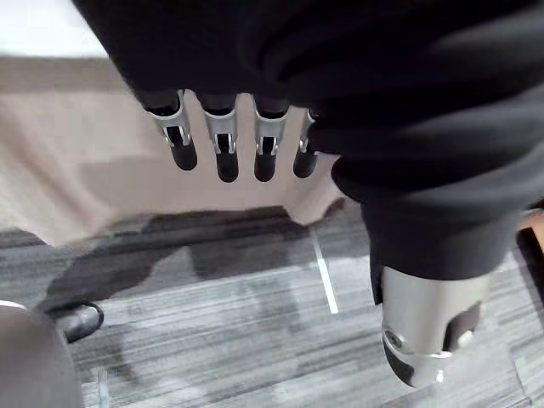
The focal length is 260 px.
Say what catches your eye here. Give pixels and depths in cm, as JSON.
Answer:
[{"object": "thin white strip", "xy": [325, 274], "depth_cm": 59.8}, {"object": "grey striped floor", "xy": [212, 314], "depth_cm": 52.2}]

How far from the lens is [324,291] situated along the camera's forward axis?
58.5 centimetres

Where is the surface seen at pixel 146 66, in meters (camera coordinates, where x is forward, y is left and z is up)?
(0.074, 0.038, 0.042)

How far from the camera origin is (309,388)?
0.519 m

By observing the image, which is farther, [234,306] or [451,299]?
[234,306]

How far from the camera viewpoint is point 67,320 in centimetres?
44.3

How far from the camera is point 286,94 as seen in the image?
6.8cm

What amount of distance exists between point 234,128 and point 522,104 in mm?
135

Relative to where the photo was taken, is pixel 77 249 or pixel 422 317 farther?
pixel 77 249

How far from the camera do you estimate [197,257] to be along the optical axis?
54.9 centimetres

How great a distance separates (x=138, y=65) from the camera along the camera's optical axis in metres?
0.074

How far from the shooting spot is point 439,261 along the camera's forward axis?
67 mm

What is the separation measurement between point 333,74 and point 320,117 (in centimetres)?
1.4

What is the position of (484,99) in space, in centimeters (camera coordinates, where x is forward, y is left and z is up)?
(4.5, -3.6, 2.0)

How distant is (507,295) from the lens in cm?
70.9

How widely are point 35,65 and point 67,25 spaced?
34 mm

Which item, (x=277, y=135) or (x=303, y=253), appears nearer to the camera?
(x=277, y=135)

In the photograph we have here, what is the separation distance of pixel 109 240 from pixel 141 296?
132 millimetres
